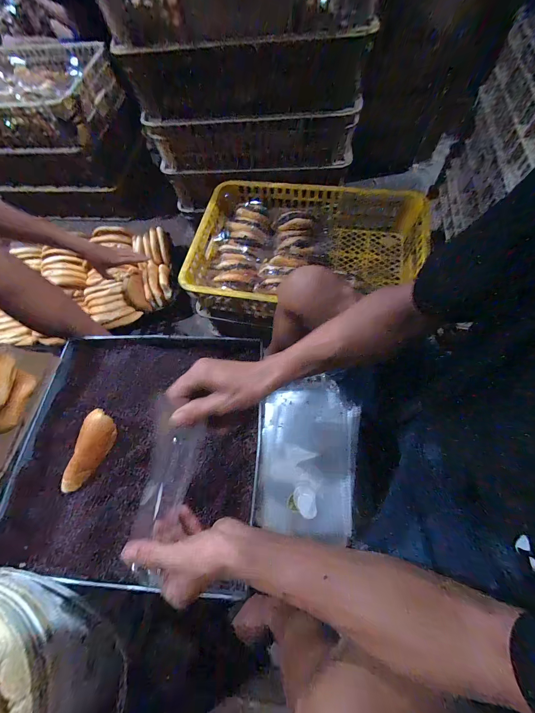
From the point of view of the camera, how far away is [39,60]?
1091mm

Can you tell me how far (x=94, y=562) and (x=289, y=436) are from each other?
1.234ft

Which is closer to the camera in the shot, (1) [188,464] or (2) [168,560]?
(2) [168,560]

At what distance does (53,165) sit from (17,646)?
4.592 feet

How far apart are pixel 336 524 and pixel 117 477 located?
389 mm

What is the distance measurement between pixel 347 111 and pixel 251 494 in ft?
3.128

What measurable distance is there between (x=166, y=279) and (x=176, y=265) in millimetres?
301

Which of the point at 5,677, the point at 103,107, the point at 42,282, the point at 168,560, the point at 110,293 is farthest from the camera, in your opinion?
the point at 103,107

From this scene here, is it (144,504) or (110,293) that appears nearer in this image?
(144,504)

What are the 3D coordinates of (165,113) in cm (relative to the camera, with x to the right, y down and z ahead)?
(-27.4, -65.2, 71.2)

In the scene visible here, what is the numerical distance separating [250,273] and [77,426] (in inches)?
21.74

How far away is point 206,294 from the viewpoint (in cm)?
67.1

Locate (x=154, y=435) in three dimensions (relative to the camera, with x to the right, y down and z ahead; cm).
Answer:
(-21.7, 15.0, 50.9)

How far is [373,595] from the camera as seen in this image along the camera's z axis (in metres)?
0.250

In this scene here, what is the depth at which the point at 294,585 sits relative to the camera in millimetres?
259

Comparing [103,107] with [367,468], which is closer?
[367,468]

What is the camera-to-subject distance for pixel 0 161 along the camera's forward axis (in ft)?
3.479

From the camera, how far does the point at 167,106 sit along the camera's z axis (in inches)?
27.26

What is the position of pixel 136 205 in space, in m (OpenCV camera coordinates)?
(-0.572, -0.660, 1.160)

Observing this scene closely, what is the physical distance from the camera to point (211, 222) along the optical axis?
2.537 feet

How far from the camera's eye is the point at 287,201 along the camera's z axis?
82.4 centimetres

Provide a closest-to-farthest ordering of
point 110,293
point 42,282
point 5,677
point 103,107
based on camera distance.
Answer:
point 5,677
point 42,282
point 110,293
point 103,107

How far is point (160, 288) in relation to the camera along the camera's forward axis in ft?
2.899
